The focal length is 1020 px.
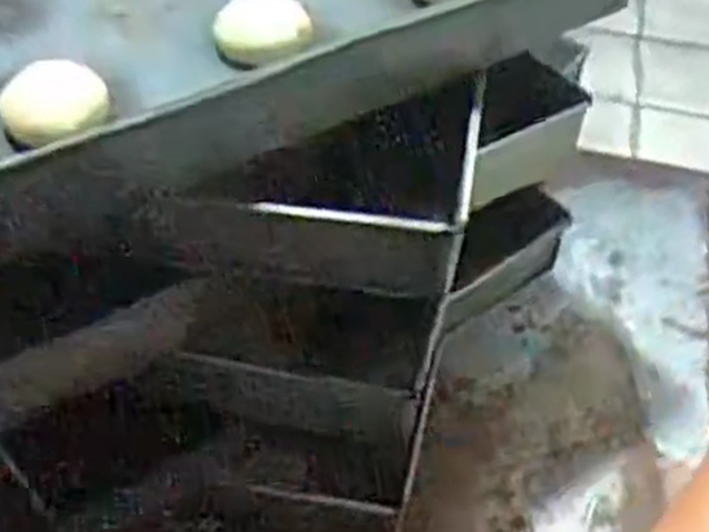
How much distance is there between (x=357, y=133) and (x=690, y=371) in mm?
414

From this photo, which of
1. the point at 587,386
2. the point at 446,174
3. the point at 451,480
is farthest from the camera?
the point at 587,386

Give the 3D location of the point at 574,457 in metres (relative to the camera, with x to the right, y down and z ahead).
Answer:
(0.174, 0.151, 0.797)

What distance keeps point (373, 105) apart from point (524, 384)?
1.094ft

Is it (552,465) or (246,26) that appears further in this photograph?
(552,465)

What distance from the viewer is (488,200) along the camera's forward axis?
29.03 inches

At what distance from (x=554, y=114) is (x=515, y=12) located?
0.113 m

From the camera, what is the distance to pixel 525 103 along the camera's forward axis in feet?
2.218

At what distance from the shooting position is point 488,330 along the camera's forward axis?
0.878 m

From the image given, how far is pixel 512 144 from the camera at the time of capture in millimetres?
697

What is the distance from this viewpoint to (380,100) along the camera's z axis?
603 millimetres

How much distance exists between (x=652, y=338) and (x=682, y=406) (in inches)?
3.25

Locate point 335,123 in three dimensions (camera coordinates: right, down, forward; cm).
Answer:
(-1.1, -8.3, 60.3)

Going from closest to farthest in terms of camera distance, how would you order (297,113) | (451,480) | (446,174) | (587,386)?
(297,113) → (446,174) → (451,480) → (587,386)

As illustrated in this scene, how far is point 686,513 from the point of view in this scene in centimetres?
38.3

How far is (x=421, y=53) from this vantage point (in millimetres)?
589

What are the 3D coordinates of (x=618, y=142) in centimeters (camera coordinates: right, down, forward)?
(74.5, -34.7, 287.9)

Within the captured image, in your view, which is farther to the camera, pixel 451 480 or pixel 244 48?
pixel 451 480

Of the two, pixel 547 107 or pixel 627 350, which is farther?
pixel 627 350

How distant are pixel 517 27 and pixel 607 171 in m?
0.455

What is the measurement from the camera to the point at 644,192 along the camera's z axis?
3.403ft

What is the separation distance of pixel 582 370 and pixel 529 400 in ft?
0.207

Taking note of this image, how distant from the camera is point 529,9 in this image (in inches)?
24.15
